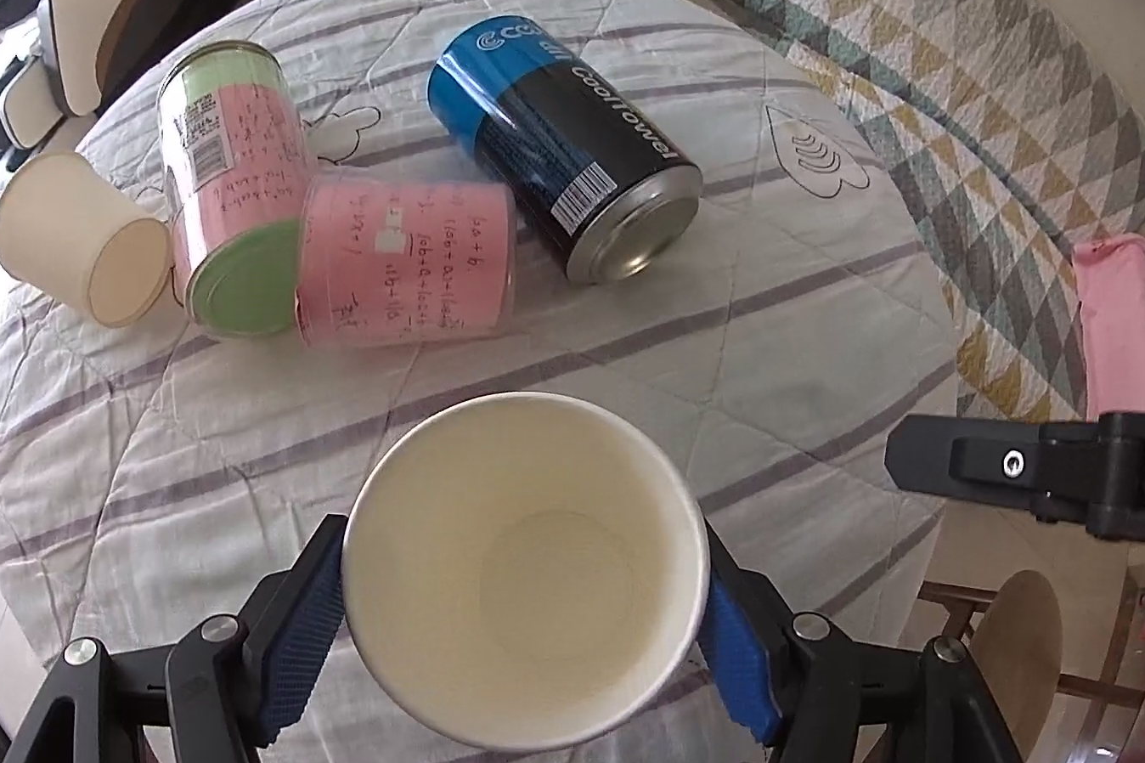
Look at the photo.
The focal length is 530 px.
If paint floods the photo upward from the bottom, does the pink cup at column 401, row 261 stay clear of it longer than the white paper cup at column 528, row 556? yes
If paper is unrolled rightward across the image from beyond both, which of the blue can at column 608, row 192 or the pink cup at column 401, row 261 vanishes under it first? the pink cup
